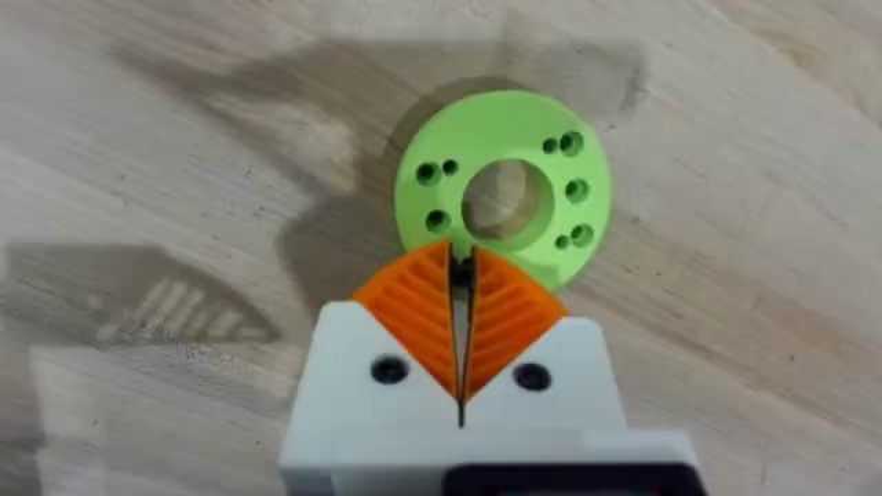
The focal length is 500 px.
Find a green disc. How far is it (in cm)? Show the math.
Location: (494, 126)
Edges: (404, 153), (610, 209)
Span in pixels = sqrt((610 - 404)^2 + (209 - 153)^2) = 213 px
Real span ≈ 8.7 cm
Distance = focal length * real span / span in pixels = 500 * 8.7 / 213 = 20.4 cm
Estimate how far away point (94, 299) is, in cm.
20.3
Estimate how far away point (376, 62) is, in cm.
19.7
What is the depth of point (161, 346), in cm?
21.2
